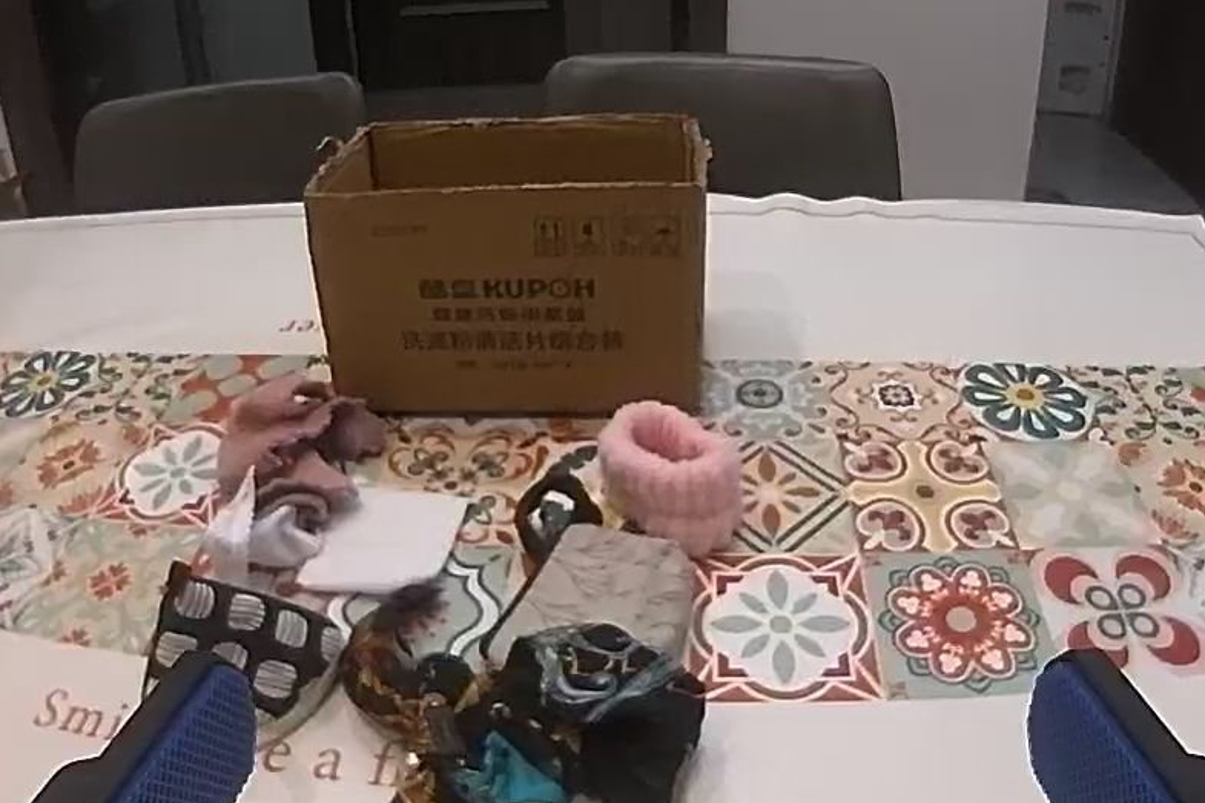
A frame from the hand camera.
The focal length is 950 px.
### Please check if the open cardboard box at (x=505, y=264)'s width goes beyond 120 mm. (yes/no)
yes

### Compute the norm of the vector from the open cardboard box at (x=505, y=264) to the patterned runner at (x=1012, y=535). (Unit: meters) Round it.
0.32 m

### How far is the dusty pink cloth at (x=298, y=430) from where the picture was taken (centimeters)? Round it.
53 cm

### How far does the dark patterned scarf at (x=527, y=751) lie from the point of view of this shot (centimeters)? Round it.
35 cm

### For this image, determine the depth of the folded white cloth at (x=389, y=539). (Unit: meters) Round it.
0.49 m

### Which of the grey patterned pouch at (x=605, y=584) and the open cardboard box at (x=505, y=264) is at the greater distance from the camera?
the open cardboard box

